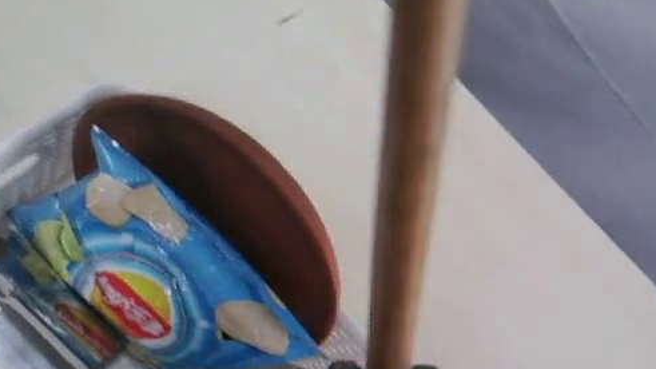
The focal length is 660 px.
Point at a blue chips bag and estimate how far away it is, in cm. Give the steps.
Location: (194, 309)
Opposite edges: (70, 187), (249, 366)
Span in the image = sqrt((249 - 70)^2 + (366 - 187)^2) = 253 px
Real span ≈ 11.3 cm
Distance from the camera = focal length * real span / span in the image = 660 * 11.3 / 253 = 29.5 cm
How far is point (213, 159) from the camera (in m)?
0.273
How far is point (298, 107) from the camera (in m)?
0.429
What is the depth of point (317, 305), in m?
0.292
